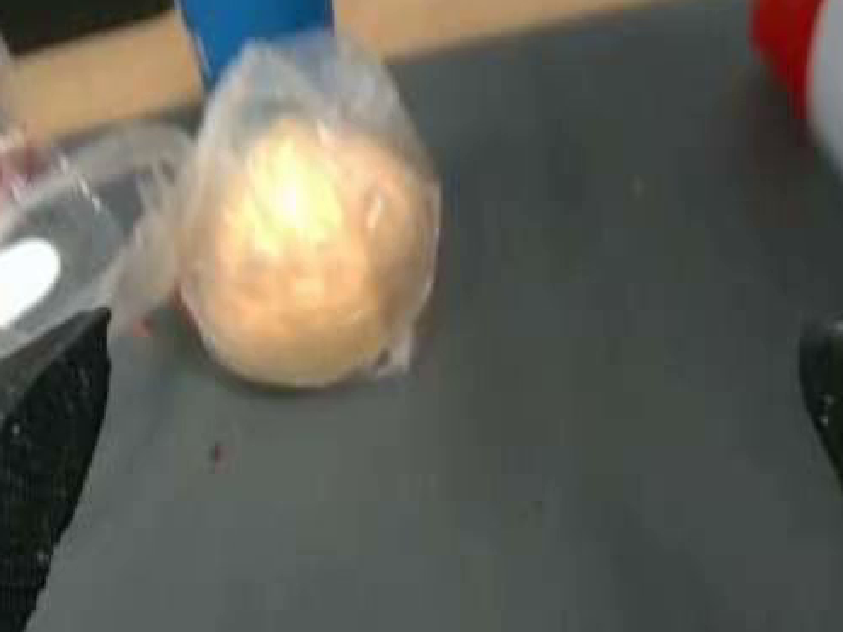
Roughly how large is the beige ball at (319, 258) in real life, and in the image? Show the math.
True size ≈ 7.8 cm
Edges: (192, 228), (430, 285)
Apparent size = √((430 − 192)² + (285 − 228)²) = 245 px
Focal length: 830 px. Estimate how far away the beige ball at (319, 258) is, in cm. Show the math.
Depth = focal length × true size ÷ apparent size = 830 × 7.8 ÷ 245 = 26.4 cm
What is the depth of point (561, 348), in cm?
25.5
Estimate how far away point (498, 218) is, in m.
0.313
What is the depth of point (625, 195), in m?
0.300
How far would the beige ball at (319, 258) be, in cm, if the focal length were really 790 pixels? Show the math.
Depth = focal length × true size ÷ apparent size = 790 × 7.8 ÷ 245 = 25.2 cm
